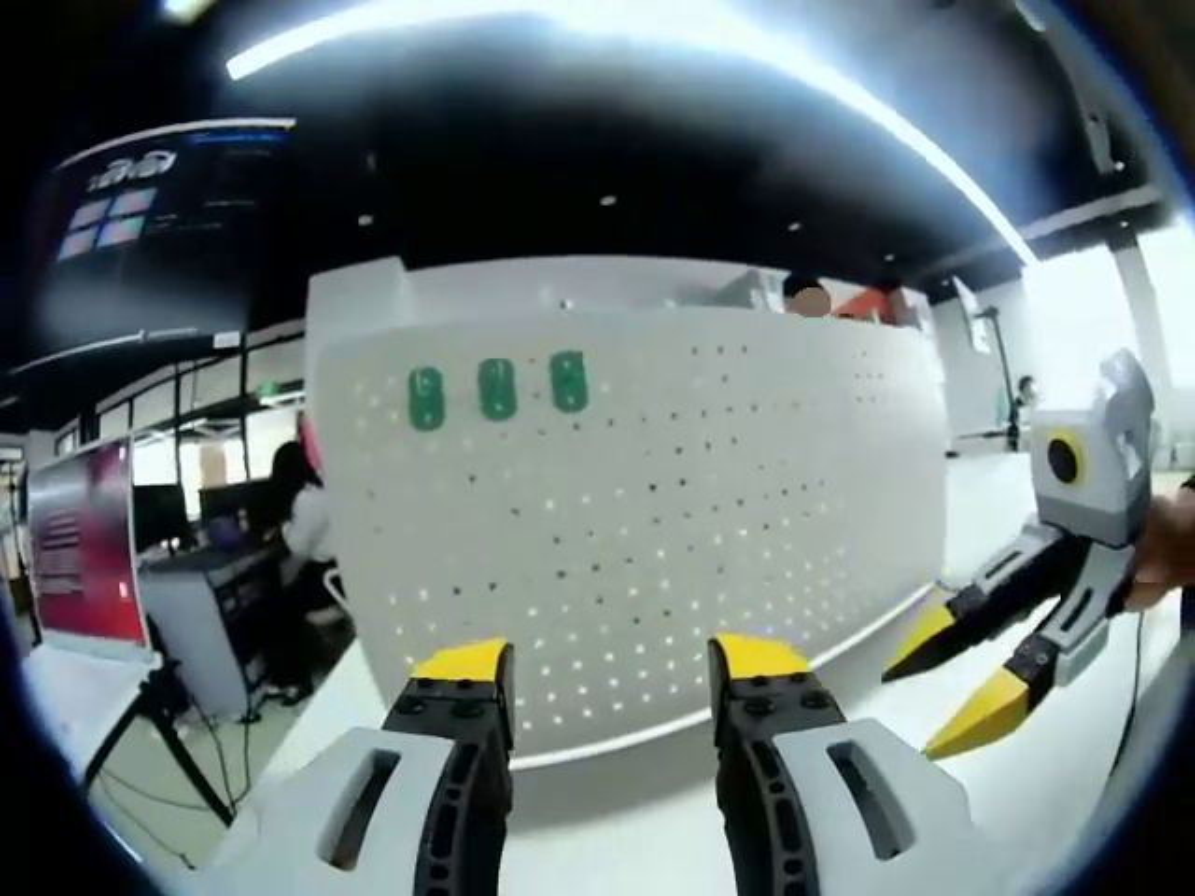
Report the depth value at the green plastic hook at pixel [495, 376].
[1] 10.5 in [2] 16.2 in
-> [1]
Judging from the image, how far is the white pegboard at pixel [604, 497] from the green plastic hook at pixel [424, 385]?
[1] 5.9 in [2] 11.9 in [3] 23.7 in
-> [1]
